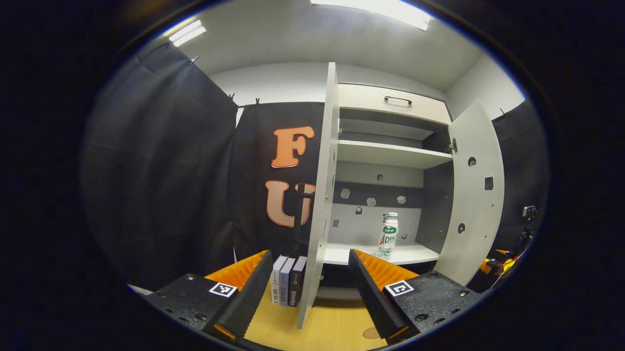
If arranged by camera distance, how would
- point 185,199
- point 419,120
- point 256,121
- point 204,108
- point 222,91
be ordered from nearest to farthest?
point 419,120
point 185,199
point 204,108
point 222,91
point 256,121

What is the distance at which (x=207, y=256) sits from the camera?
662mm

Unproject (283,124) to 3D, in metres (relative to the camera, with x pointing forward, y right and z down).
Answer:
(1.047, -0.204, -0.441)

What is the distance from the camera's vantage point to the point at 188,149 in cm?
59.8

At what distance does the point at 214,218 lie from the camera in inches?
30.68

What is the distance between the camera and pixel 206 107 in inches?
27.13

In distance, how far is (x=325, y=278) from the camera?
560 millimetres

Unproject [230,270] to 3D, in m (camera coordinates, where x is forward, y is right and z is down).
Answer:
(0.088, -0.062, 0.081)

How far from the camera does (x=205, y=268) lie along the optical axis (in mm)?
604

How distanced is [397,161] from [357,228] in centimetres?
41.5

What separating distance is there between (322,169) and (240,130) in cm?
105.5

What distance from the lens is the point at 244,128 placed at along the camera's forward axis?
1.057m

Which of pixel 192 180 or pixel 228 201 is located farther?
pixel 228 201

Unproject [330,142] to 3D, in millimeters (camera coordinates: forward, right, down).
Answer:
(251, 31, -68)

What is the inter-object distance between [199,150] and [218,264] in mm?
804

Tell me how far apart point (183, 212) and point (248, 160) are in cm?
60.0

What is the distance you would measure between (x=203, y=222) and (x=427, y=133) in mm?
1300

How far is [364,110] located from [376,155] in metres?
0.212

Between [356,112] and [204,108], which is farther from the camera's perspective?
[204,108]

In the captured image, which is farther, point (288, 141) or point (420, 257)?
point (288, 141)

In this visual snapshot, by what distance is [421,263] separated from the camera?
0.463 metres

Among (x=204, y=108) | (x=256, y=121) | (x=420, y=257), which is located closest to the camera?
(x=420, y=257)

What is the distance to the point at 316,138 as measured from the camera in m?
0.980
